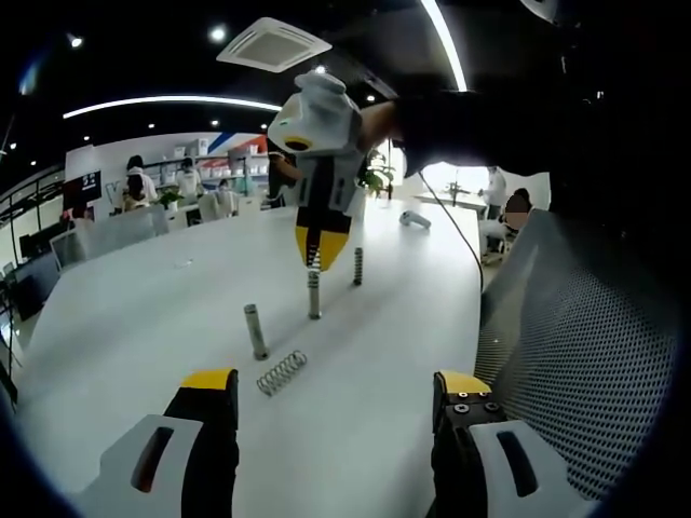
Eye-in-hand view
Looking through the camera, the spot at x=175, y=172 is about 373.9 cm away.
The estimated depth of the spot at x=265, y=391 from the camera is 16.5 cm.
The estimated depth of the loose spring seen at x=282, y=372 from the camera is 18.4 cm.
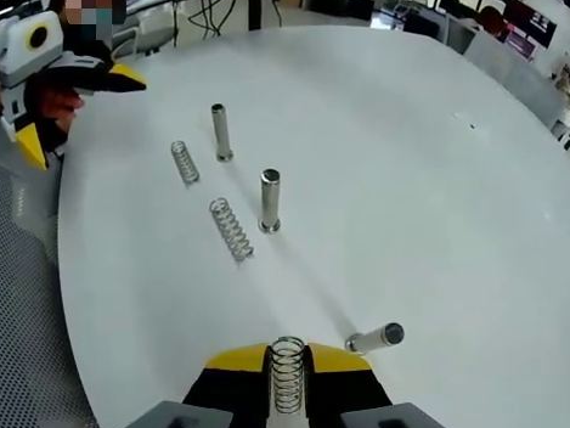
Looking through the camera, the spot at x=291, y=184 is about 23.1 cm away.
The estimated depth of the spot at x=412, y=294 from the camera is 17.8 cm.
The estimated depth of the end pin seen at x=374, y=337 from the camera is 11.8 cm.
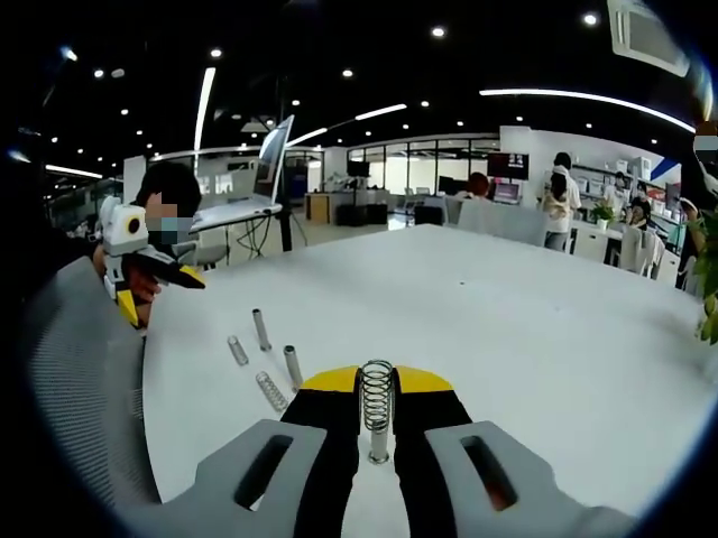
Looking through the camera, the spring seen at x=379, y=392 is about 11.2 cm away.
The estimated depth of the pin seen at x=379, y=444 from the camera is 13.5 cm.
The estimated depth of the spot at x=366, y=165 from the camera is 505.0 cm.
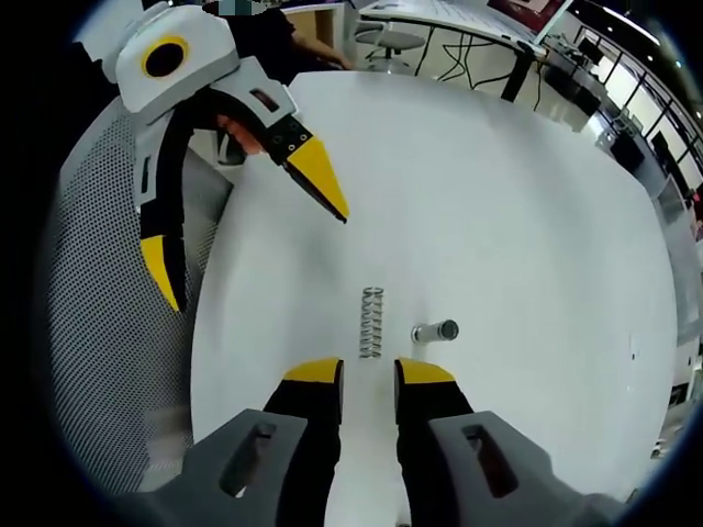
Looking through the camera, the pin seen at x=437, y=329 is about 11.8 cm away.
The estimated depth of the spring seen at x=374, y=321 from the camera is 17.0 cm.
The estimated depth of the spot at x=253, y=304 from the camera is 17.2 cm.
